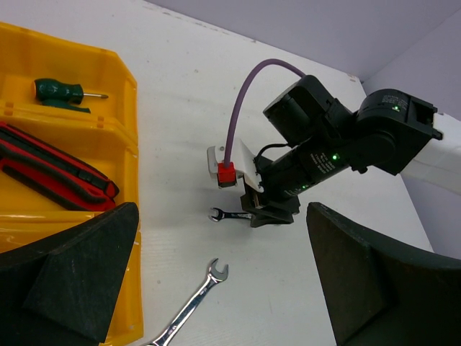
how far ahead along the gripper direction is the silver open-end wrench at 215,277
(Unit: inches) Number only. 2.5
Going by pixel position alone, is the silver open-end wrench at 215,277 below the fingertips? Yes.
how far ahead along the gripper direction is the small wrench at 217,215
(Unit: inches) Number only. 6.1
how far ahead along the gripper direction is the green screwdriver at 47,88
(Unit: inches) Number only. 9.3
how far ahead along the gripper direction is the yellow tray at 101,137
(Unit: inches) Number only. 6.7
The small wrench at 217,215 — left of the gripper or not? Yes.
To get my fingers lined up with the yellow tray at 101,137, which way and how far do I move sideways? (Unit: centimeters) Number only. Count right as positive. -15.2
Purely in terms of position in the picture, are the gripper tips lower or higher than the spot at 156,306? Higher.
